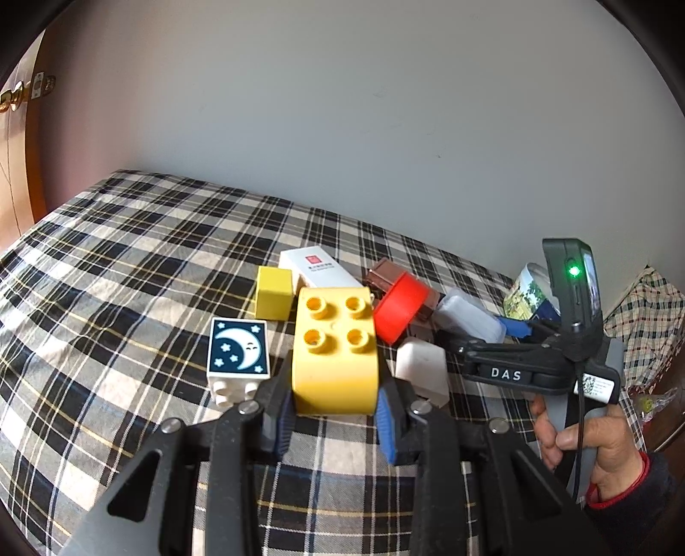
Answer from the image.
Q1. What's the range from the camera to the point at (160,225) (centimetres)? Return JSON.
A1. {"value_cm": 23.1}

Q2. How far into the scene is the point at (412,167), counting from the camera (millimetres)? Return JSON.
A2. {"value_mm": 343}

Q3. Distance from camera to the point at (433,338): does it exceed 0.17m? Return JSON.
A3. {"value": true}

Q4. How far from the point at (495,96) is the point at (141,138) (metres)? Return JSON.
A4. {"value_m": 0.577}

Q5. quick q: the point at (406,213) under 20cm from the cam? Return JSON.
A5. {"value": false}

